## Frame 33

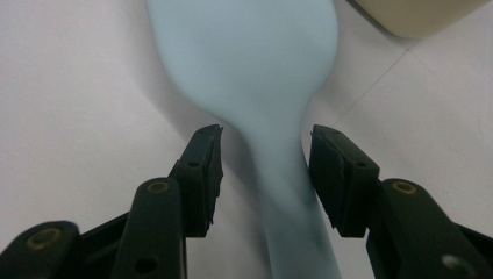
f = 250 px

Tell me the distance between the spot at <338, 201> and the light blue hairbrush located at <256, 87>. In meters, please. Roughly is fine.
0.04 m
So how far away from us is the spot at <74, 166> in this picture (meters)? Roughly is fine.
0.12 m
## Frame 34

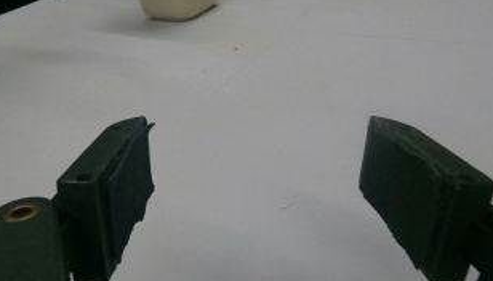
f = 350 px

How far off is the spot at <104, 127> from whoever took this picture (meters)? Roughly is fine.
0.24 m
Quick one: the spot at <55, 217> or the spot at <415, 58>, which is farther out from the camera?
the spot at <415, 58>
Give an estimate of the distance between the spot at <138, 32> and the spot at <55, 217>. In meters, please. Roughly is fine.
0.37 m
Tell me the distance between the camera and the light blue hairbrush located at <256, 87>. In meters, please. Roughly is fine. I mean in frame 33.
0.08 m
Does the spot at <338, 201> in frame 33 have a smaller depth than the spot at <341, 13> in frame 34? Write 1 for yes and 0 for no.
1
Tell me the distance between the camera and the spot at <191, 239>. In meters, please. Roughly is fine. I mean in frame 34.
0.16 m
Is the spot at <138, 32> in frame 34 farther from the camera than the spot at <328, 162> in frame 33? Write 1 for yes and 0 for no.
1
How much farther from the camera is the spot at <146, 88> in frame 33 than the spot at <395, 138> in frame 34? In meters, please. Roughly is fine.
0.04 m
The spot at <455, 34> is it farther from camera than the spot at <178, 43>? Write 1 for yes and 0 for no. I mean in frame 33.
1
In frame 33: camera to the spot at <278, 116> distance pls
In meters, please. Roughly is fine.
0.08 m
